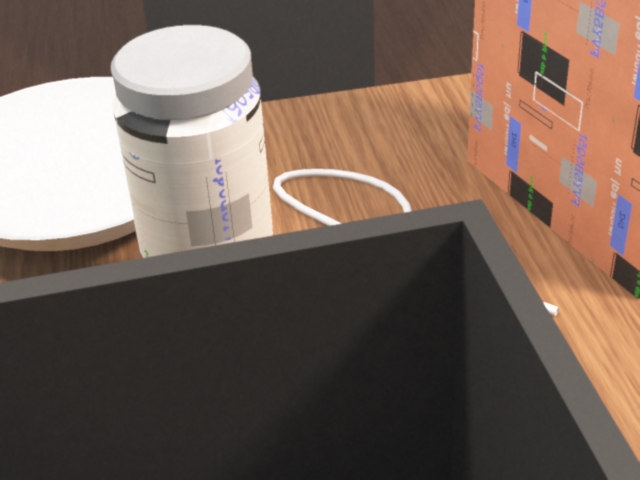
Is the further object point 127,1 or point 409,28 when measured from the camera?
point 127,1

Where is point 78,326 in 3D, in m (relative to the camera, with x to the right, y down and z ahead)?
(-0.071, 0.026, 0.311)

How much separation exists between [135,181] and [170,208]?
0.065 ft

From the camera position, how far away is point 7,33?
7.361 ft

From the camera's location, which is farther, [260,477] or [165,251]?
[165,251]

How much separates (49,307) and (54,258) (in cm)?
29.2

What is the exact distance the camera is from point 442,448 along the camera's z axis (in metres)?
0.383

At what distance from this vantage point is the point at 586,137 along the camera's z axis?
53.1cm

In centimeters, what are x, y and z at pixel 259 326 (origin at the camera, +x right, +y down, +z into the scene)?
(-1.9, 2.7, 32.7)

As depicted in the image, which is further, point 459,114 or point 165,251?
point 459,114

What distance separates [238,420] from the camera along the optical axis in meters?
0.350

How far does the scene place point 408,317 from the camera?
339mm

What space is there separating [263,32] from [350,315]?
1421 millimetres

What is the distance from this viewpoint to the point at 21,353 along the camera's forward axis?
0.312 metres

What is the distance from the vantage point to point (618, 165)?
1.693 feet

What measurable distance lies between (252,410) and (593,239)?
0.271 m

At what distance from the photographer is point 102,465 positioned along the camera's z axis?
0.348 m

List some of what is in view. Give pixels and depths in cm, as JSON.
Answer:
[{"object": "bowl", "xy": [62, 167], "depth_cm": 65.2}]
